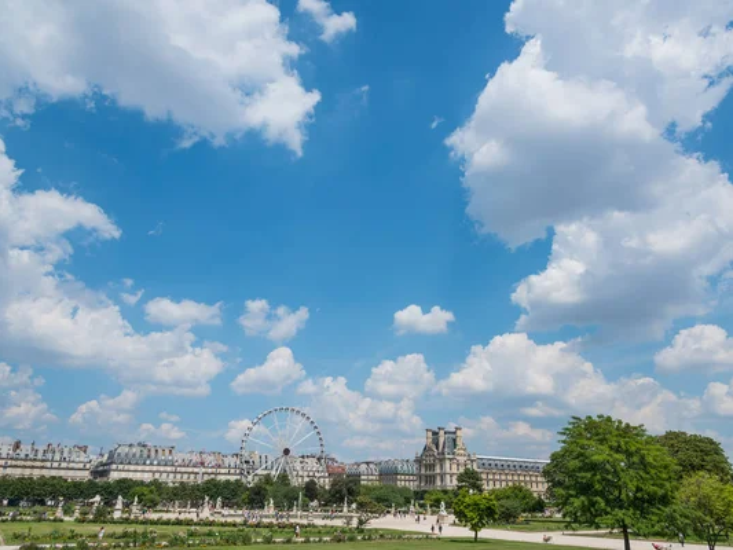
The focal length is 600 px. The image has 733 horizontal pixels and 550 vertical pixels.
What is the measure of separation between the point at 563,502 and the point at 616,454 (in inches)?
192

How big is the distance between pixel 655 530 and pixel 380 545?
70.4 feet

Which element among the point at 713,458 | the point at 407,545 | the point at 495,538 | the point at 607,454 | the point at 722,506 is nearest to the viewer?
the point at 607,454

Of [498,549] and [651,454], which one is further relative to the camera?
[498,549]

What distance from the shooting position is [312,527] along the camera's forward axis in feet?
221

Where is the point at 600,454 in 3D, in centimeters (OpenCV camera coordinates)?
(1282, 981, 3241)

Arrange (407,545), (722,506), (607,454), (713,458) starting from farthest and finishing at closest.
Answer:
(713,458) → (407,545) → (722,506) → (607,454)

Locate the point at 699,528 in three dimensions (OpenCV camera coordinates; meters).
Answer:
(22.34, 17.00, 39.59)

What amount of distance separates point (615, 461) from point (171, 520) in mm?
51756

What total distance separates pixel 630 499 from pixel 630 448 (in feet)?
8.96

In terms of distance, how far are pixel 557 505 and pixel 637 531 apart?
4.63 m

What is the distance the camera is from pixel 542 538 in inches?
2296

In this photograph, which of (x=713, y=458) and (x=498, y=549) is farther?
(x=713, y=458)

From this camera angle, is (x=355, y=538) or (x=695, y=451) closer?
(x=355, y=538)

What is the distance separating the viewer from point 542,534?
6463cm

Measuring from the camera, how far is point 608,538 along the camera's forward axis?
61.0 m

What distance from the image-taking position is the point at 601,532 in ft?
236

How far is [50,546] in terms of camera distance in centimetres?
3733

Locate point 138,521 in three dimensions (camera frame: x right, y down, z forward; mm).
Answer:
(-25561, 27624, 67229)

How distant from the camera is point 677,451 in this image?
73220 millimetres

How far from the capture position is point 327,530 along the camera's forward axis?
6385cm

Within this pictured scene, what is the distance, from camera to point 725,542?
52.8 meters

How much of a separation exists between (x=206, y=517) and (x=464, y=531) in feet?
104
